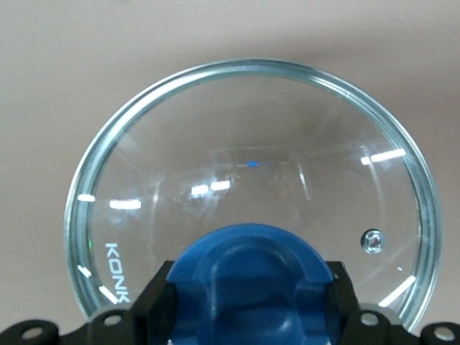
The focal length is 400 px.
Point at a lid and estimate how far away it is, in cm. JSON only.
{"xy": [240, 141], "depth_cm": 33.2}
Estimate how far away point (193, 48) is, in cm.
35.6
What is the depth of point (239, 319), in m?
0.141
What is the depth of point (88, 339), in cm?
10.3
